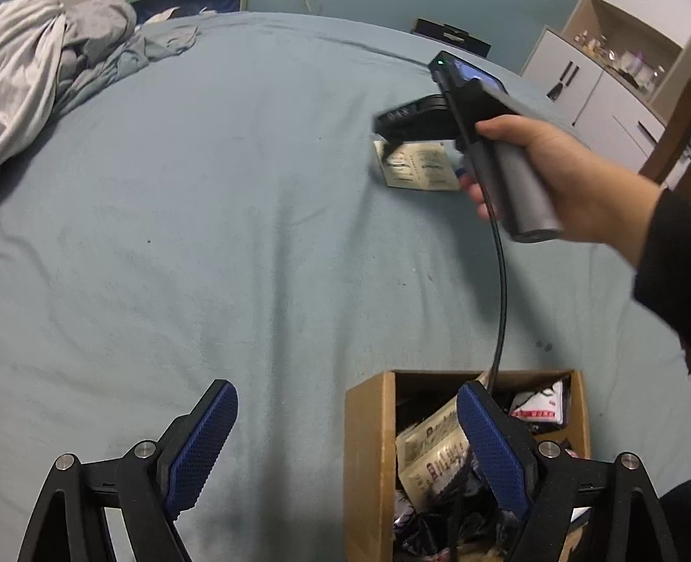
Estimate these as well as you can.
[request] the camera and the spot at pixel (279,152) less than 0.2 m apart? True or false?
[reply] false
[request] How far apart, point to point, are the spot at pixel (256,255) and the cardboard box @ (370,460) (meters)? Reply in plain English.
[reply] As the crow flies, the spot at pixel (256,255) to the cardboard box @ (370,460) is 0.182 m.
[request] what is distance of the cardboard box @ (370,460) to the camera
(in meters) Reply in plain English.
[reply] In this image, the depth of the cardboard box @ (370,460) is roughly 0.149 m.
